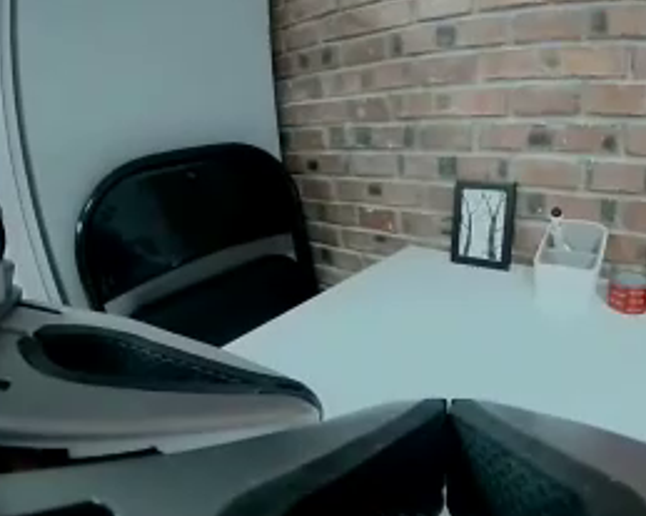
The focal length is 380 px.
(1) Need the closer of the point at x=130, y=240 and the point at x=542, y=332 to the camera.
Solution: point at x=542, y=332
(2) Roughly how far is the point at x=188, y=1 from the point at x=130, y=240 in the actual scene (inches)? Leave out the unit.
Solution: 17.1
(3) I need to know: is the point at x=180, y=325 over 10in from the camera? Write 1 for yes and 0 for no.
Solution: 1
